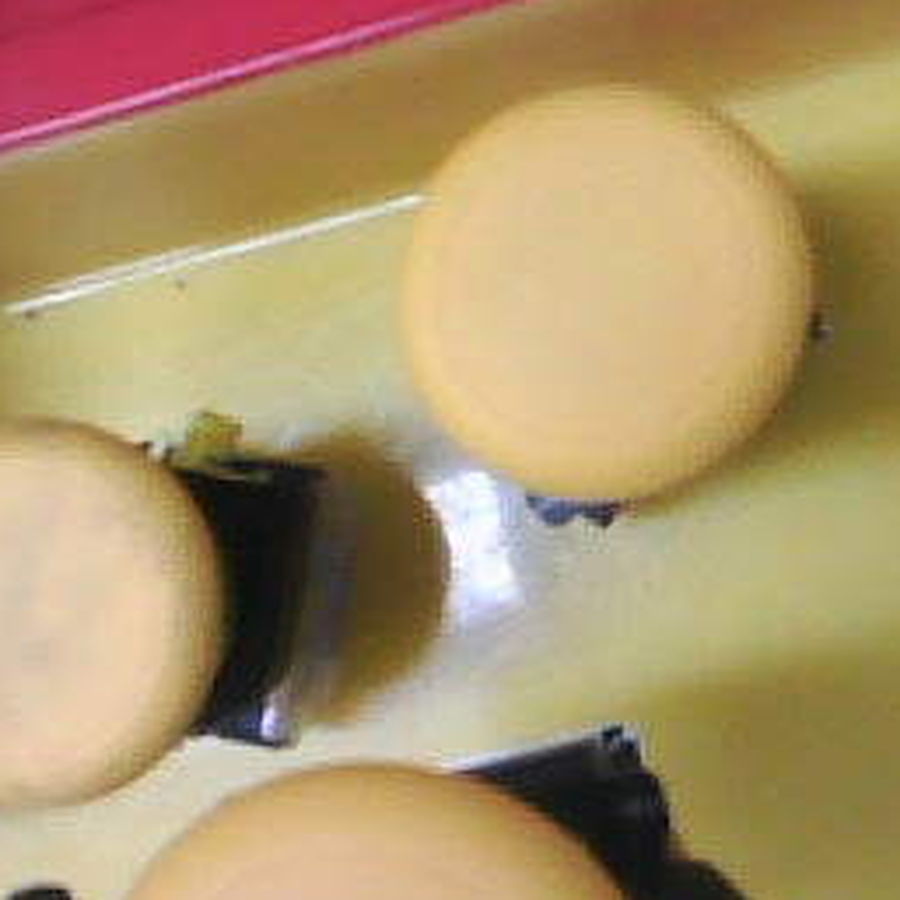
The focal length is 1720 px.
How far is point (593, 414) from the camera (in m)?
0.163
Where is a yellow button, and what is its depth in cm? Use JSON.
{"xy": [611, 302], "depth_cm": 16.2}
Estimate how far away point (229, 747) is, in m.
0.249
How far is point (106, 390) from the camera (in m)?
0.254
